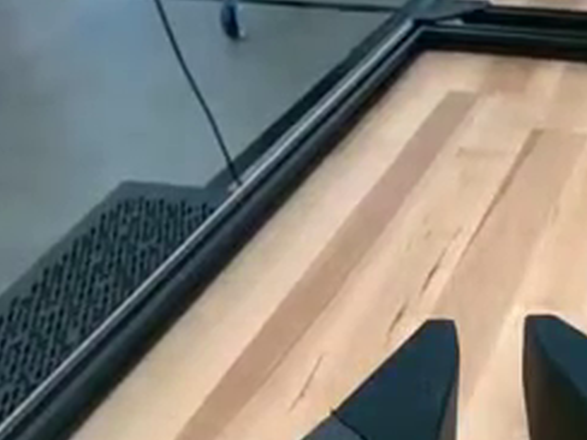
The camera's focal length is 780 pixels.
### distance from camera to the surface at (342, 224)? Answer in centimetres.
53.0 cm

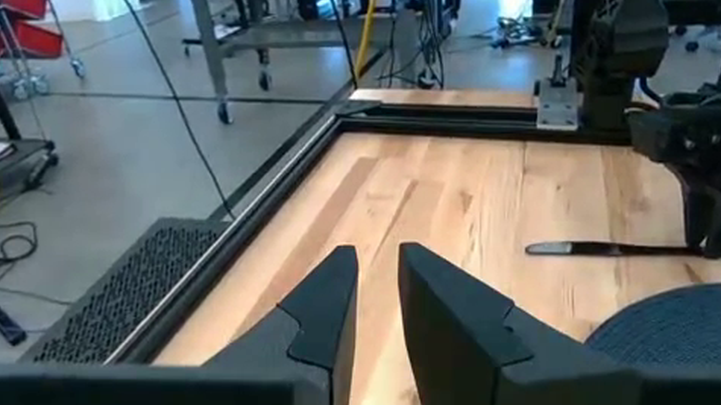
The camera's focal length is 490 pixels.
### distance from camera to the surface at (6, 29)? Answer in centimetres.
320.7 cm

